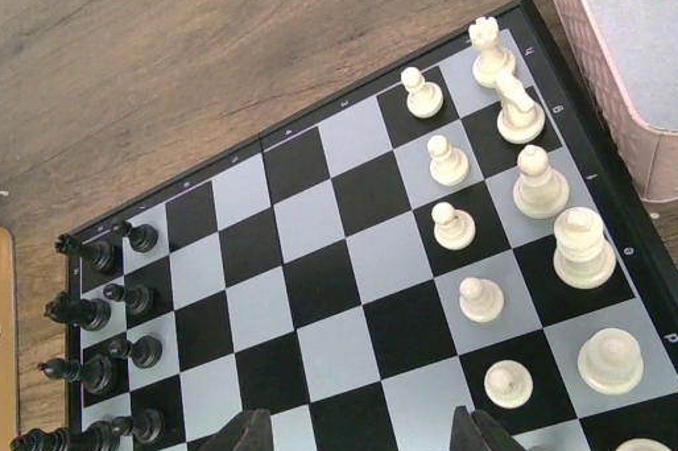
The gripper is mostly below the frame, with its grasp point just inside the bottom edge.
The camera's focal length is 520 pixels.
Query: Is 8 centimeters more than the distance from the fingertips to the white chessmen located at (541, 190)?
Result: no
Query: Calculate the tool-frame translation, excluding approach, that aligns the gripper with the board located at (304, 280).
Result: left: 2.5 centimeters and down: 3.4 centimeters
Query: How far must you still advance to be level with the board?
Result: about 12.9 centimeters
